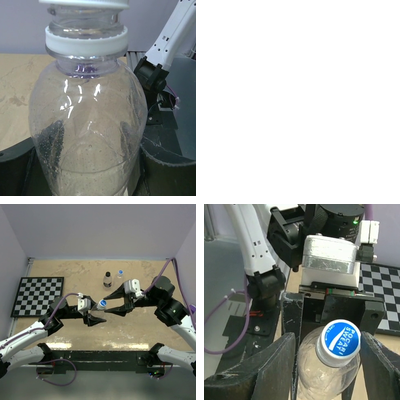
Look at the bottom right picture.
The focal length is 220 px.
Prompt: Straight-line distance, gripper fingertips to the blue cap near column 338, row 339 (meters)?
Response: approx. 0.008 meters

